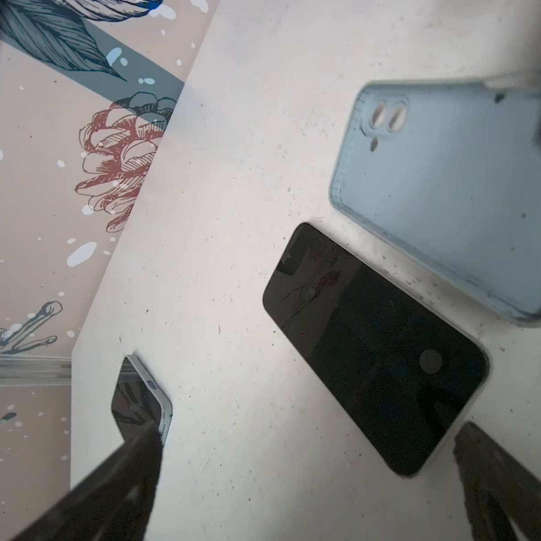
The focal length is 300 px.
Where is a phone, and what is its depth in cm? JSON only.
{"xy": [399, 367], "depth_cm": 15.6}
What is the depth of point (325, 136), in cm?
24.3
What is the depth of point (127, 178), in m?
0.576
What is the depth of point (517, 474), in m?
0.070
